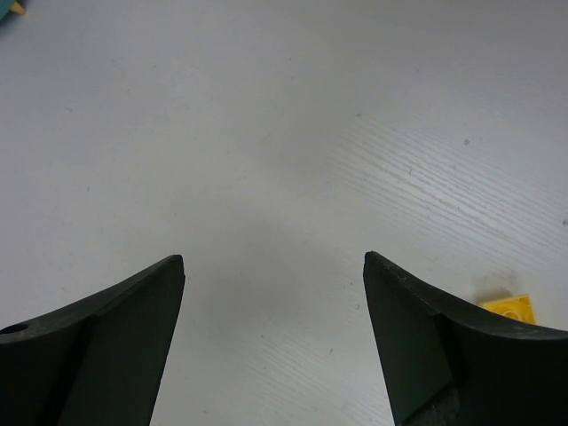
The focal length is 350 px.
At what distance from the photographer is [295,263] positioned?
0.974 feet

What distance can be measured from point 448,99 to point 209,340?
28.4 centimetres

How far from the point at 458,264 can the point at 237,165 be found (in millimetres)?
198

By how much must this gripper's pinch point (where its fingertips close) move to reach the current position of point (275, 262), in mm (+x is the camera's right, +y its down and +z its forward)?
(-4, 21, 151)

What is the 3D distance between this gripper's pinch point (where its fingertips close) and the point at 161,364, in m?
0.057

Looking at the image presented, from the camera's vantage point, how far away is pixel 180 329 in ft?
1.046

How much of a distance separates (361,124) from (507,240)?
0.468 ft

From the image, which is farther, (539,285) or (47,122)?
(47,122)

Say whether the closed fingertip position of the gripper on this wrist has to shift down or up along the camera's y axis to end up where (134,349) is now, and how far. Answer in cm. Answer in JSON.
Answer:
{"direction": "down", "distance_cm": 1.9}

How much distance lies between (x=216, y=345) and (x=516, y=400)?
0.944 feet

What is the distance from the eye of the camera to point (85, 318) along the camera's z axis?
81 millimetres

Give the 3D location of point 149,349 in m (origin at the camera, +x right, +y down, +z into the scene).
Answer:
(-0.043, 0.043, 0.111)

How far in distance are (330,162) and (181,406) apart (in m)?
0.257

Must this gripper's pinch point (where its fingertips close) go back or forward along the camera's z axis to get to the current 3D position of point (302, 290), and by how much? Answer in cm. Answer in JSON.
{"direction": "forward", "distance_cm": 14.7}

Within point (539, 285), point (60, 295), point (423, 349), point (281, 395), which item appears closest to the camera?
point (423, 349)

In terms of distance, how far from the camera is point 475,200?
0.269 metres

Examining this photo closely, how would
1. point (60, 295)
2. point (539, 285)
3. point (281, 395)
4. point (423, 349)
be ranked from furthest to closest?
point (60, 295) → point (281, 395) → point (539, 285) → point (423, 349)

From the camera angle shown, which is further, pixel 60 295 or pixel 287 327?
pixel 60 295

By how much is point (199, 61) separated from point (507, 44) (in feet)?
0.823

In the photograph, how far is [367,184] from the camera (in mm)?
285

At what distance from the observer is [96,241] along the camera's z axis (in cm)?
33.6

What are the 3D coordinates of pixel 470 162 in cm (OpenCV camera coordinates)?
(14.3, -4.1, 26.9)

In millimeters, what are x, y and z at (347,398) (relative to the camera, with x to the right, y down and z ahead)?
(51, 151, 289)

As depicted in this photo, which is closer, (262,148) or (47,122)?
(262,148)

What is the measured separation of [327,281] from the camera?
29.2 centimetres

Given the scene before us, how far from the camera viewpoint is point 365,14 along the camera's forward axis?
0.284 metres

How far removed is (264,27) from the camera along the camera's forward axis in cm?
30.1
